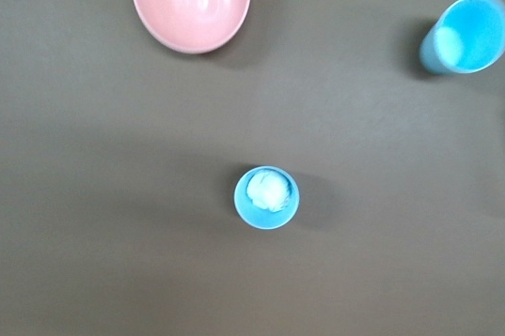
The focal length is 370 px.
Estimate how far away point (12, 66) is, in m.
0.476
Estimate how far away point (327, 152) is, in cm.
49.9
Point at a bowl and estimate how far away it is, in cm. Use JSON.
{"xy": [193, 23], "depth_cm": 44.9}
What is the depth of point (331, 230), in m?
0.527
